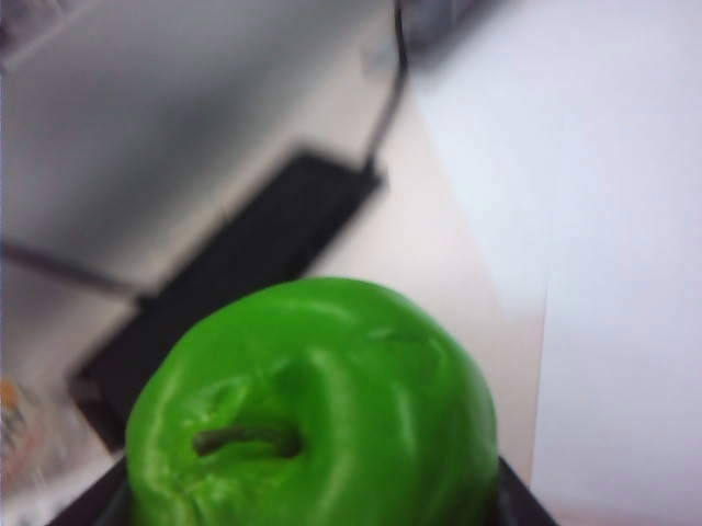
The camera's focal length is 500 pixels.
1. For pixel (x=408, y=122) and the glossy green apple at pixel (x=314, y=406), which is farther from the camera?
pixel (x=408, y=122)
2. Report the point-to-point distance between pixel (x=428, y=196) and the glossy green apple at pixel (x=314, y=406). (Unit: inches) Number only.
10.7
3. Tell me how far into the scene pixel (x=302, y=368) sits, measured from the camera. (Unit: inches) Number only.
3.5
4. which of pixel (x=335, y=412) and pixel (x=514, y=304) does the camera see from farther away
pixel (x=514, y=304)
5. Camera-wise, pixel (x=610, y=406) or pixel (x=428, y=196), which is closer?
pixel (x=610, y=406)
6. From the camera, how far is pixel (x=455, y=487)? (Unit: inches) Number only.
3.2
